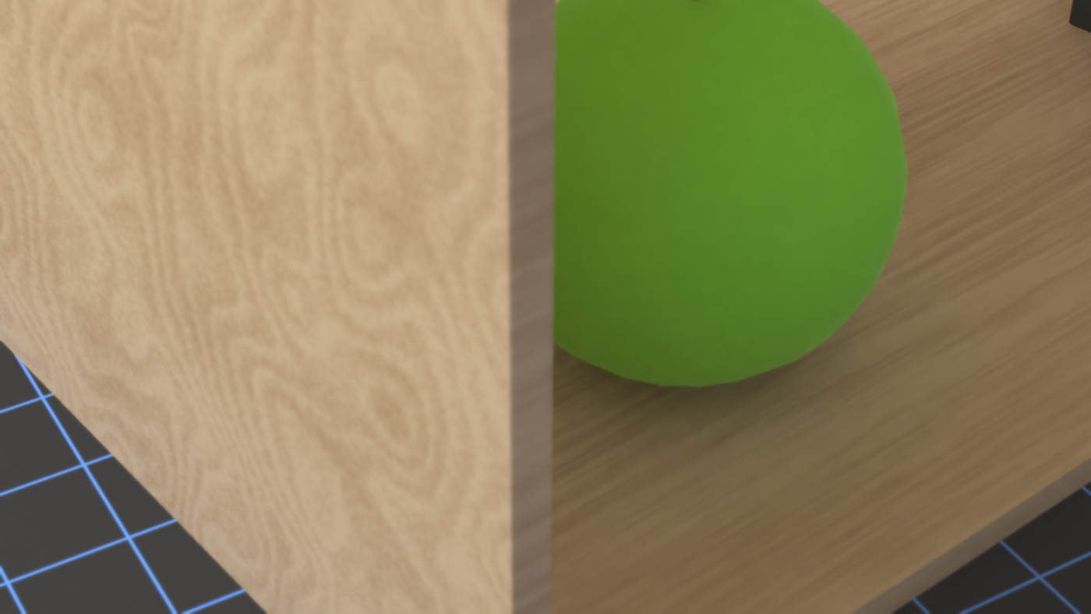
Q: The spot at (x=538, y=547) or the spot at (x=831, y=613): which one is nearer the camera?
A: the spot at (x=538, y=547)
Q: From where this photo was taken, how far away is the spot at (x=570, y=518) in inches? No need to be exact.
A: about 14in
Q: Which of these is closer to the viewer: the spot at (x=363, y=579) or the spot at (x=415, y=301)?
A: the spot at (x=415, y=301)
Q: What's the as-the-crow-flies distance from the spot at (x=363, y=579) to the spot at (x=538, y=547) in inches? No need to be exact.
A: about 2in
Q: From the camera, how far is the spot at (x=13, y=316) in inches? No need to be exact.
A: about 16in
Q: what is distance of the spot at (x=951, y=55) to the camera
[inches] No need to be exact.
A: about 19in
